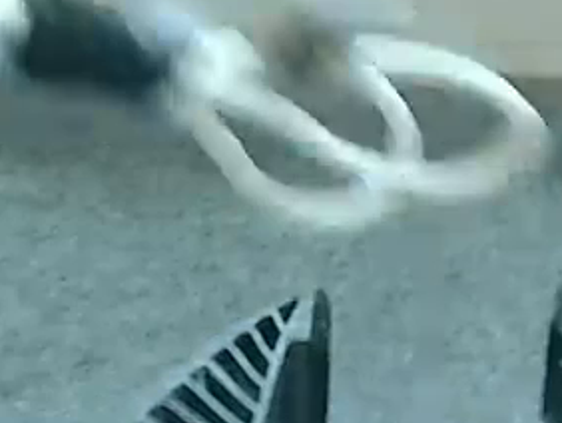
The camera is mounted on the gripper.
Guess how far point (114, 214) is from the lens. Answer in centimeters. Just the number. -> 39.1
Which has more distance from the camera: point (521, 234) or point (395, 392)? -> point (521, 234)
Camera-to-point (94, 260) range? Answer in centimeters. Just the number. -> 37.0
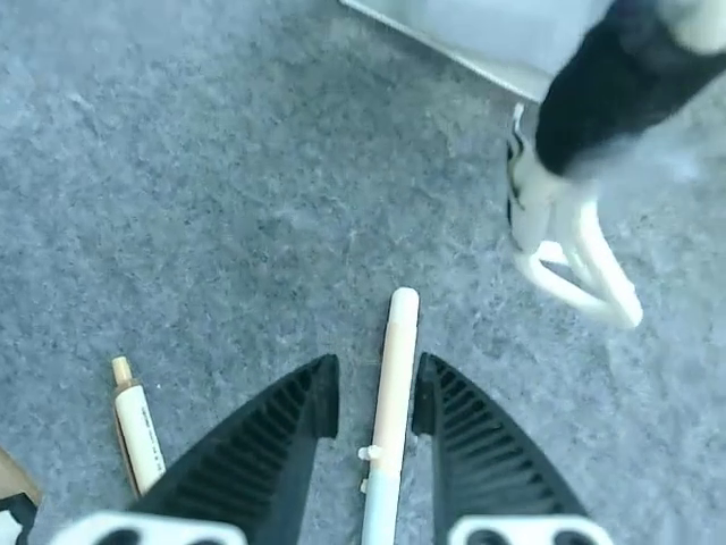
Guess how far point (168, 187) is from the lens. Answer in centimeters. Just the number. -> 21.7
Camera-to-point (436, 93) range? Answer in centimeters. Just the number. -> 22.7
